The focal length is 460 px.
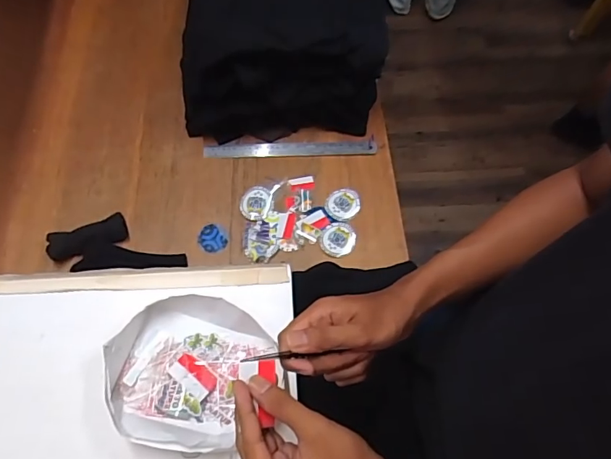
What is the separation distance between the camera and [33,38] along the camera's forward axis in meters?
1.001

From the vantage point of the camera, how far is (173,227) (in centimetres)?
81.4

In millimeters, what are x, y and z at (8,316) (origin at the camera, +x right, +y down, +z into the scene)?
(-363, 106, 570)

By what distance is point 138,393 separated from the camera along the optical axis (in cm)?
52.9

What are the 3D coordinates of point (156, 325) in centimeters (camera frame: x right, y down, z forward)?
(-18.0, 11.7, 55.9)

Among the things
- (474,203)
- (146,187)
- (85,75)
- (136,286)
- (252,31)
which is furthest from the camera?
(474,203)

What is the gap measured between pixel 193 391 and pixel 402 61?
185.4 cm

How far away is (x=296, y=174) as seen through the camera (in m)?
0.865

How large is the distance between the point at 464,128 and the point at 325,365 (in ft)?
5.577

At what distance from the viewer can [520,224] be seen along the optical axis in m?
0.450

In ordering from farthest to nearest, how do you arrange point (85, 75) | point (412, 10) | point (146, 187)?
point (412, 10), point (85, 75), point (146, 187)

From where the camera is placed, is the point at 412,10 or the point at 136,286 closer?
the point at 136,286

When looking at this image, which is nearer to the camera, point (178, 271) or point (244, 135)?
point (178, 271)

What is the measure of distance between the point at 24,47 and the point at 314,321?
0.970 meters

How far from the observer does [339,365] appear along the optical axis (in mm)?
413

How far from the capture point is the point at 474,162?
1818mm

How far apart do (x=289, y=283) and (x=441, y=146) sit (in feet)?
4.659

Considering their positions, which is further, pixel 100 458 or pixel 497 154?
pixel 497 154

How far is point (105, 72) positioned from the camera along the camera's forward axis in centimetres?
96.1

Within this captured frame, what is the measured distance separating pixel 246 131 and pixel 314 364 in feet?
1.878

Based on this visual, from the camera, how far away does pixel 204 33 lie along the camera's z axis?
2.346 feet

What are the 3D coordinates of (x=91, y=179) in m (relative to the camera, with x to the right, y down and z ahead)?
(-0.396, -0.093, 0.861)

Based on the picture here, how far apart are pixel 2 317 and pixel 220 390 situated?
28.6 centimetres
